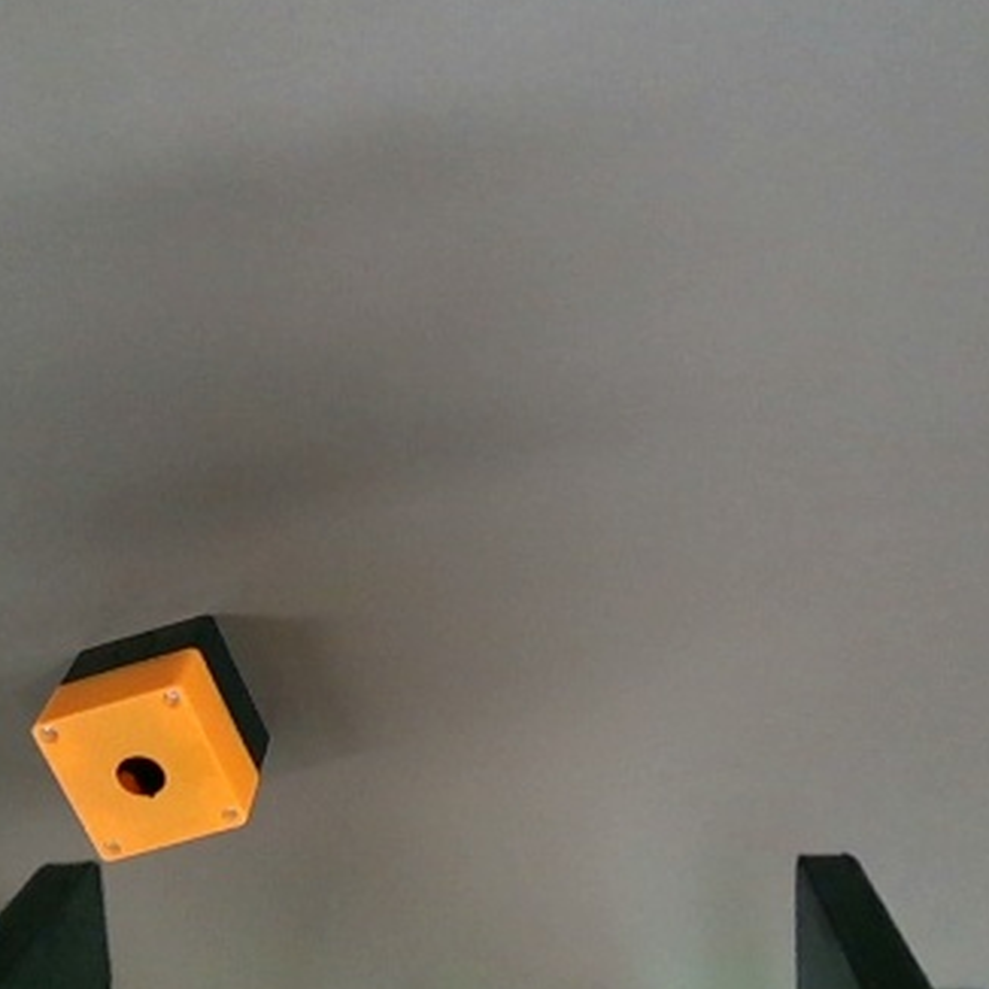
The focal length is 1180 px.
1. How wide do my fingers need to spread to hold the orange box (centimeters)? Digits only.
9.1
